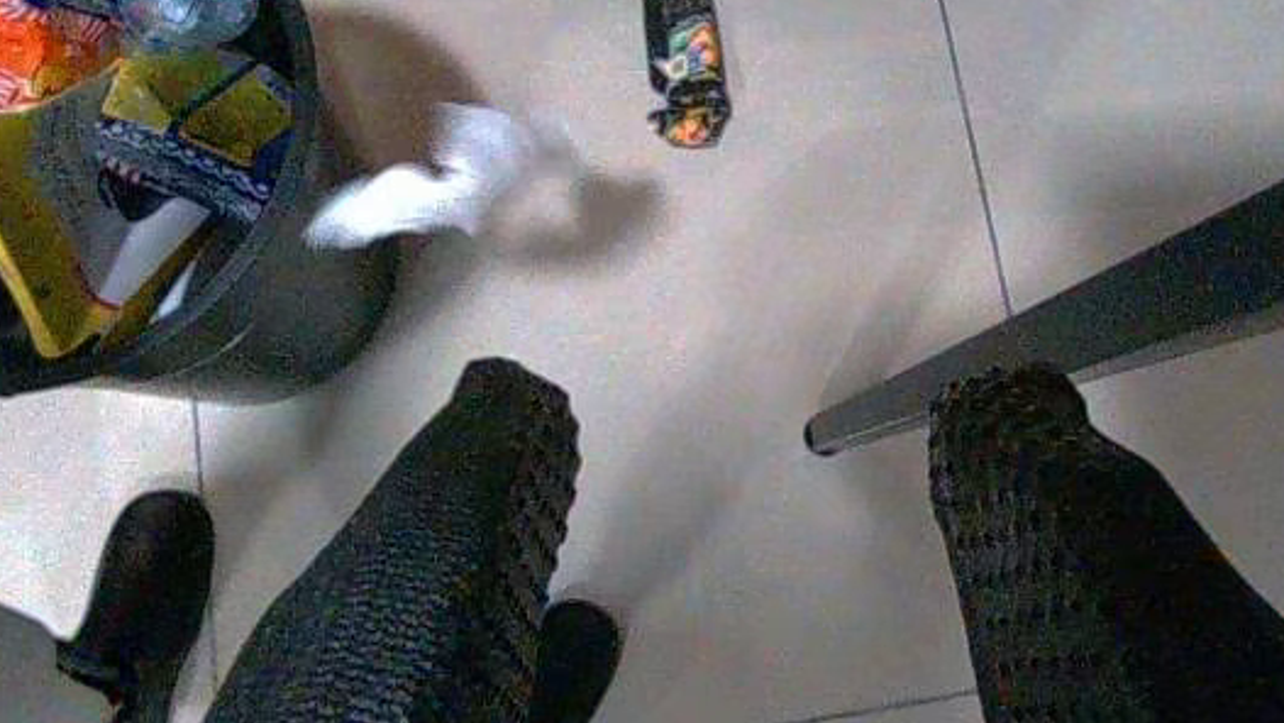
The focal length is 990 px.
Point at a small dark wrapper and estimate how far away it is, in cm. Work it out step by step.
Position in the image: (682, 35)
Edges: (649, 62), (722, 58)
Apparent span = sqrt((722 - 649)^2 + (62 - 58)^2) = 73 px
True span: about 5.1 cm
Distance from the camera = focal length * true span / apparent span = 990 * 5.1 / 73 = 69.2 cm
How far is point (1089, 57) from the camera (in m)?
0.708
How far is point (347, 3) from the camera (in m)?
0.693
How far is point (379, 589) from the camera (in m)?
0.064
